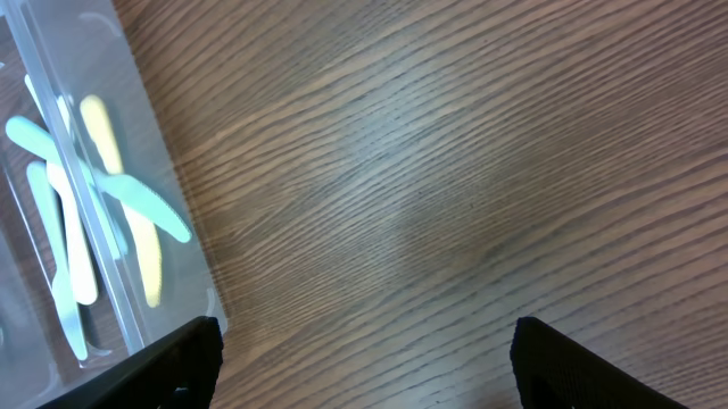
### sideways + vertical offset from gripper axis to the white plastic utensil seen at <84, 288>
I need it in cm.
Left: 23 centimeters; down: 12 centimeters.

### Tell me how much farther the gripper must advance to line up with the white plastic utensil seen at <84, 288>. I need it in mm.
About 178 millimeters.

